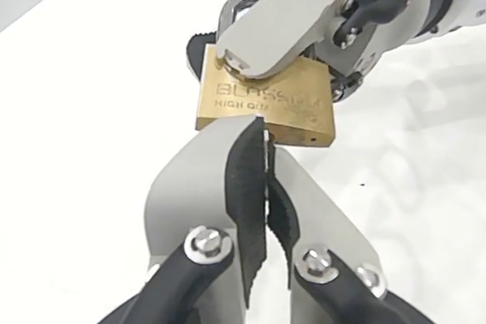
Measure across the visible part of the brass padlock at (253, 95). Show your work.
True span ≈ 4.4 cm
Edges: (200, 88), (333, 106)
Span in pixels = √((333 − 200)² + (106 − 88)²) = 134 px
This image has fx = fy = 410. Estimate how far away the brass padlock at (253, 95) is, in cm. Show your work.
Distance from the camera = focal length × true span ÷ span in pixels = 410 × 4.4 ÷ 134 = 13.5 cm
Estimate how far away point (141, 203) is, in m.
0.304
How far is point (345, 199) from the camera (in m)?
0.310
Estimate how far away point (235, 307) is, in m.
0.093
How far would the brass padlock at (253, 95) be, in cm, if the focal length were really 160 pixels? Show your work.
Distance from the camera = focal length × true span ÷ span in pixels = 160 × 4.4 ÷ 134 = 5.3 cm
